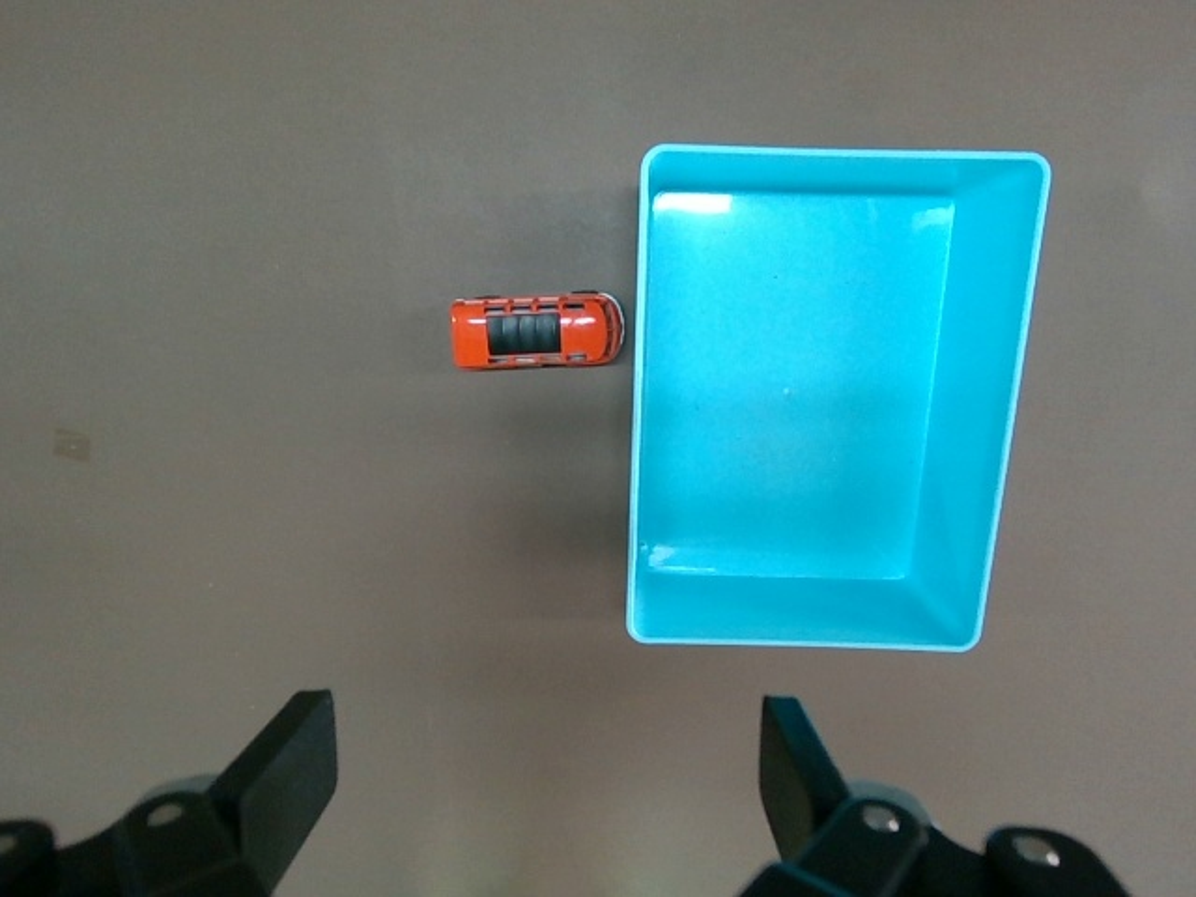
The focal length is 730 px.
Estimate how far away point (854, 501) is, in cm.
56.5
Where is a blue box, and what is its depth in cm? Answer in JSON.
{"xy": [832, 322], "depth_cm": 53.5}
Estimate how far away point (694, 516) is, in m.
0.573
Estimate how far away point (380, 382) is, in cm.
55.8
